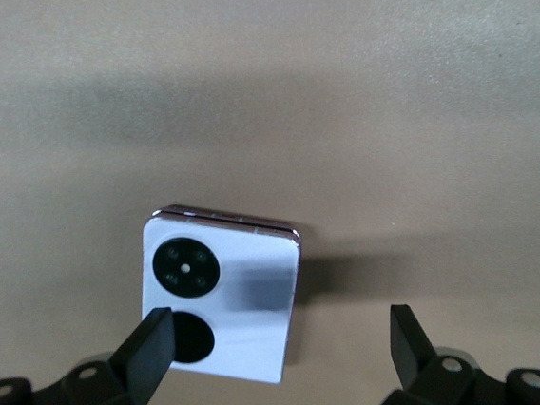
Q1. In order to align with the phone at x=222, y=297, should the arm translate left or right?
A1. Left.

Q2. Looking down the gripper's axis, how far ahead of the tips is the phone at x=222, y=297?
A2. 0.5 in.

